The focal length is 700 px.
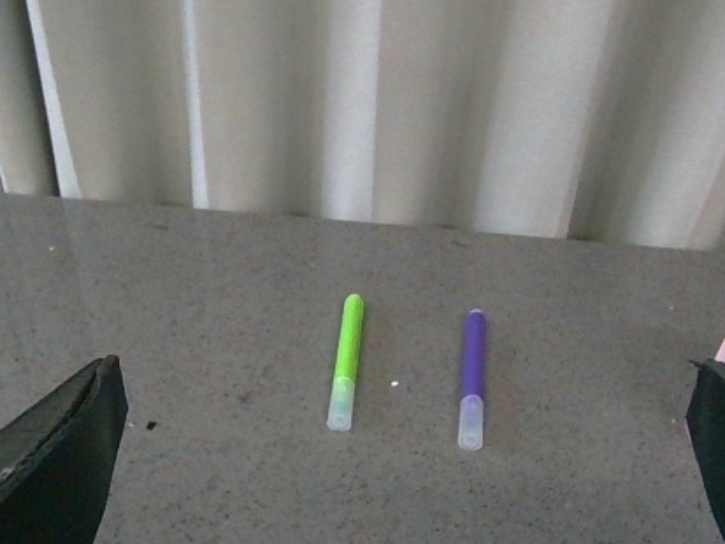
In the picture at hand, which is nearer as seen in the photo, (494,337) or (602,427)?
(602,427)

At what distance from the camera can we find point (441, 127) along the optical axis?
642 mm

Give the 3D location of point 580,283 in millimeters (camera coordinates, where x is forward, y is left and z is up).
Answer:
(630, -193, -10)

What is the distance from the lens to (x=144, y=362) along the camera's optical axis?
0.499m

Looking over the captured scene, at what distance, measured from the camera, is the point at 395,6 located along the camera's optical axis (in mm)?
562

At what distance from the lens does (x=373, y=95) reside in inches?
23.85

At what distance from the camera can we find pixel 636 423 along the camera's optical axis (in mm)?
485

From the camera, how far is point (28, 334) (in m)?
0.517

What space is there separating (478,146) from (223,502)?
15.95 inches

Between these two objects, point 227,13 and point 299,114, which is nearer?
point 227,13

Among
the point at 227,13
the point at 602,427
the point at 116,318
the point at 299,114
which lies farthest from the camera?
the point at 299,114

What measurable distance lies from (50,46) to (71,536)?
0.600m

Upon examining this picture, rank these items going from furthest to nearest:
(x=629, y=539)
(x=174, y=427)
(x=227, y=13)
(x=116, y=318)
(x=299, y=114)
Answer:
(x=299, y=114) > (x=227, y=13) > (x=116, y=318) > (x=174, y=427) > (x=629, y=539)

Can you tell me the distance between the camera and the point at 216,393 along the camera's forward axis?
1.569 ft

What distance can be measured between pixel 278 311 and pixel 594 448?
0.252m

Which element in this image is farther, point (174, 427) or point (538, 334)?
point (538, 334)

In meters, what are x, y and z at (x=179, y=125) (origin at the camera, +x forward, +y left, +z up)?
(0.670, 0.178, 0.143)

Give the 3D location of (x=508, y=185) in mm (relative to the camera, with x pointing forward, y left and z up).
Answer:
(667, -138, 83)

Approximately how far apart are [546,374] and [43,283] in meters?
0.408

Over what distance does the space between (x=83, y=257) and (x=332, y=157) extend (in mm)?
245

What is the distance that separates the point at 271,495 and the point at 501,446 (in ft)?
0.493

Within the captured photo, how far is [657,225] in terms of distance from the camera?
68.5 centimetres

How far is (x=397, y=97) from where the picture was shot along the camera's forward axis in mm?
611
